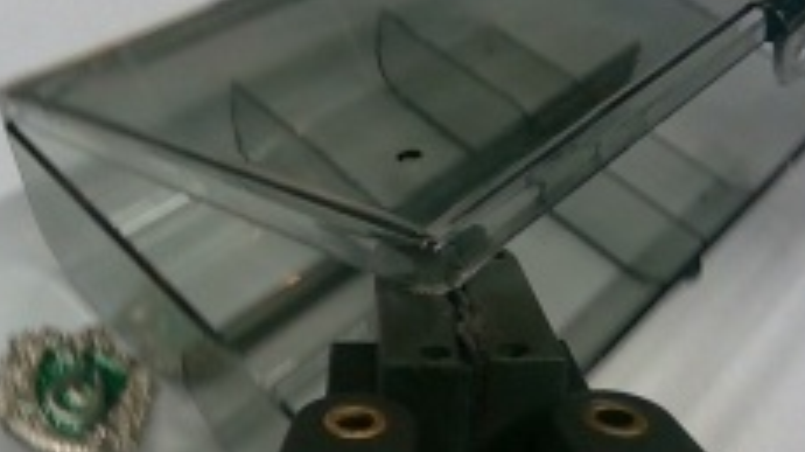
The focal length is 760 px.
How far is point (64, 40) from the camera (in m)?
0.247
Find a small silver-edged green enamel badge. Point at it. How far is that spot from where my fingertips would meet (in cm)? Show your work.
Where the fingertips would meet: at (432, 324), depth ≈ 11.4 cm
Small silver-edged green enamel badge: at (64, 390), depth ≈ 16.1 cm
Ahead = object depth - fingertip depth = 16.1 - 11.4 = 4.7 cm
Right of the fingertips ≈ -7.4 cm
Down from the fingertips ≈ 1.7 cm
Straight-line distance = √(ahead² + right² + down²) = √(4.7² + (-7.4)² + 1.7²) = 8.9 cm
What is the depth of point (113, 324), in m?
0.181
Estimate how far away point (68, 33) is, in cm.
24.9
